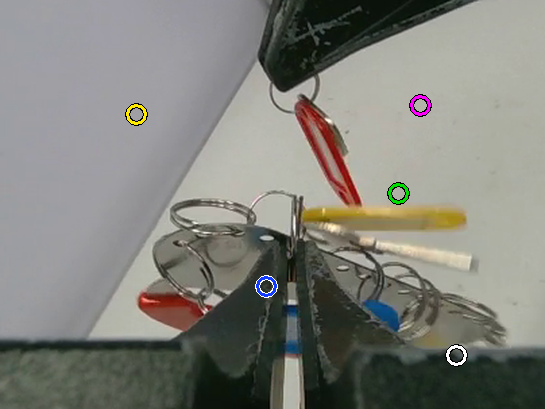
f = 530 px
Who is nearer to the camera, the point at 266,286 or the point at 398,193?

The point at 266,286.

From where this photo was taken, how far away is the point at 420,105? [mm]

620 mm.

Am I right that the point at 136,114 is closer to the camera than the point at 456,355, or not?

No.

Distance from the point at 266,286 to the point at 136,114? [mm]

712 mm.

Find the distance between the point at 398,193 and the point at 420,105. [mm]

125 mm.

